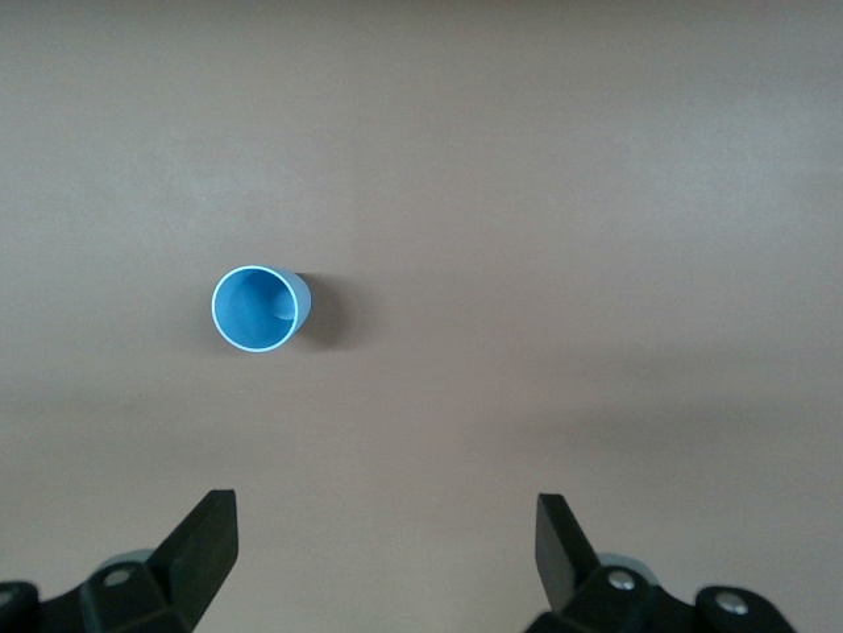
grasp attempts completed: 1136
Determine the vertical component, in the gripper camera image, of the light-blue cup near x=261, y=310's offset from the gripper's pointing line. Answer in a sentence. Answer: I'd say 2.3 cm up.
What forward distance along the gripper's pointing direction separates the fingertips from the light-blue cup near x=261, y=310? Tell me briefly. Answer: Estimated 39.3 cm.
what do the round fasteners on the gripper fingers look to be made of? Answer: Shiny metal
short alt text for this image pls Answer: Blue cup in front of open gripper
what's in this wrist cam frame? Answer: A light-blue cup sits on a plain greyish-beige surface, with two black gripper fingers at the bottom edge.
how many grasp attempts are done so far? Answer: 1136 grasp attempts have been completed.
